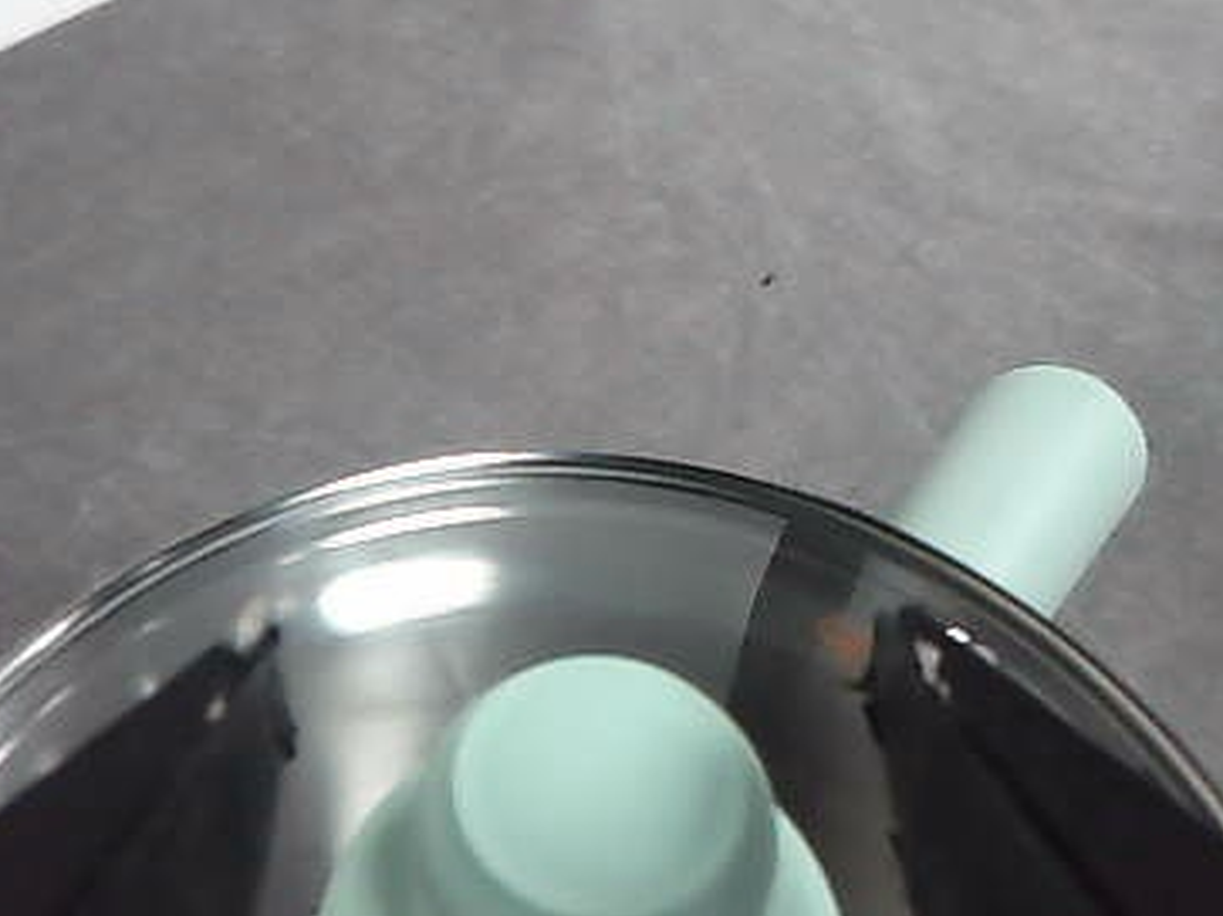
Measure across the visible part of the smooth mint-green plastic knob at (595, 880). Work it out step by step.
Physical size ≈ 4.7 cm
Edges: (332, 880), (822, 880)
Size in the image = 822 − 332 = 490 px
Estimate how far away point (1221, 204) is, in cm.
52.9
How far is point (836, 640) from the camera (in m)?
0.202
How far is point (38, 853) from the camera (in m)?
0.086
